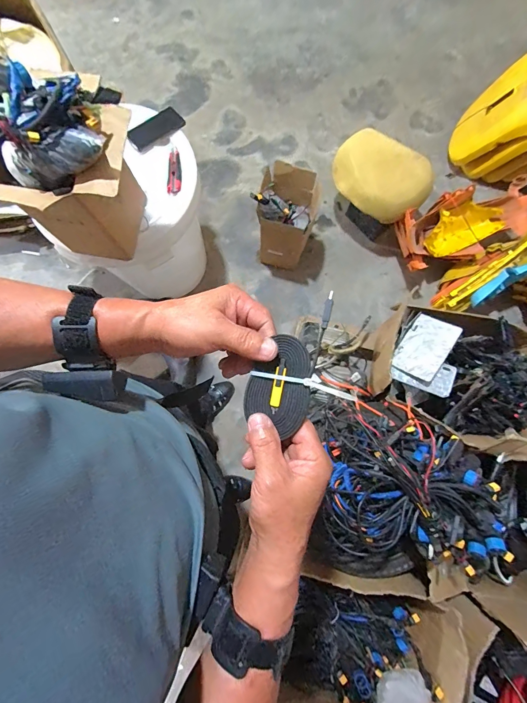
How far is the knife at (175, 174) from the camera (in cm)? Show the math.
Opposite edges: (175, 147), (172, 195)
Actual size across the line of sight: about 13.3 cm
Size in pixels = sqrt((175 - 172)^2 + (195 - 147)^2) = 48 px
Focal length: about 340 px
Distance from the camera = focal length * actual size / size in pixels = 340 * 13.3 / 48 = 94.2 cm
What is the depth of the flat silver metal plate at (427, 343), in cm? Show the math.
Opposite edges: (440, 320), (407, 374)
Actual size across the line of sight: about 18.1 cm
Size in pixels = sqrt((440 - 407)^2 + (374 - 320)^2) = 63 px
Distance from the camera = focal length * actual size / size in pixels = 340 * 18.1 / 63 = 97.7 cm
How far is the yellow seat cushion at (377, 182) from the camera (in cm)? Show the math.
Opposite edges: (336, 152), (424, 201)
Actual size across the line of sight: about 37.3 cm
Size in pixels = sqrt((424 - 336)^2 + (201 - 152)^2) = 101 px
Distance from the camera = focal length * actual size / size in pixels = 340 * 37.3 / 101 = 125.6 cm
